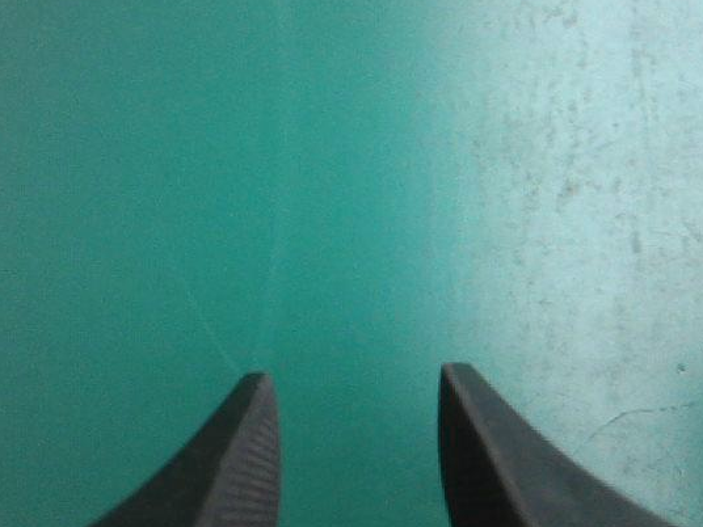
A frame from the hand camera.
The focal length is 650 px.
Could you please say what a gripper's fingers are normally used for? They are normally used for grasping and holding objects.
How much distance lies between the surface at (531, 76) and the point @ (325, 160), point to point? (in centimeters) 9.7 cm
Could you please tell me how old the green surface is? I can't tell from the photo.
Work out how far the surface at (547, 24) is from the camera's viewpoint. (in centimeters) 28.6 cm
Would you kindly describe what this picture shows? Two dark gripper fingers reach in from the bottom of the view over a green surface with faint lines, a pale glare and some dark scuffs on the right.
